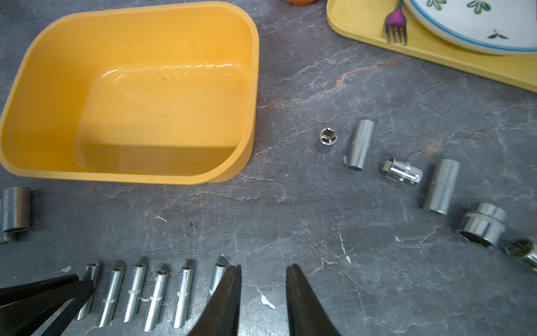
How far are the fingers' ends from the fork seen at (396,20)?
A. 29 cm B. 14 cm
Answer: A
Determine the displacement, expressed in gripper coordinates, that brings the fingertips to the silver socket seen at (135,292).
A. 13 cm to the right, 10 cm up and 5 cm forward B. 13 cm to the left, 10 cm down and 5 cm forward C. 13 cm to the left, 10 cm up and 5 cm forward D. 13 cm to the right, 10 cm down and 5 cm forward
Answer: B
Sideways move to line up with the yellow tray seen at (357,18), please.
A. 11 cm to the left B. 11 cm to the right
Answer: B
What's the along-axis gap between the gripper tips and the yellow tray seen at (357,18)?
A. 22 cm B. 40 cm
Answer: A
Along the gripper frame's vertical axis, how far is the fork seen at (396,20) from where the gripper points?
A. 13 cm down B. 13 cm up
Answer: B
